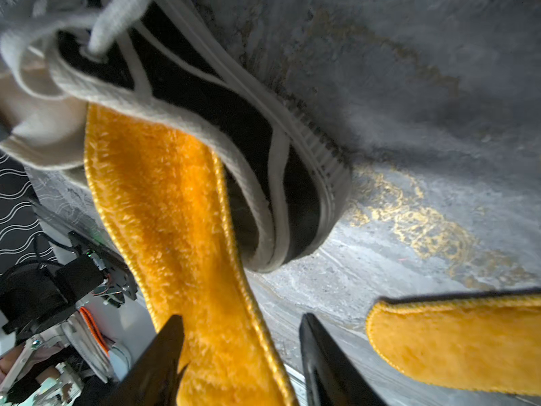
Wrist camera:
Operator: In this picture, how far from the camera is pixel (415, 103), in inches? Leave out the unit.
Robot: 4.6
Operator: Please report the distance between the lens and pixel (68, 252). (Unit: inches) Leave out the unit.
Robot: 17.9
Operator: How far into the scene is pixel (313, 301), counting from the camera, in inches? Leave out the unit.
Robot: 7.8
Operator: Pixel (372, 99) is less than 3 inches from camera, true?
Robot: no
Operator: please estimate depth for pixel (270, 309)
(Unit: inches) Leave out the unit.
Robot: 9.0
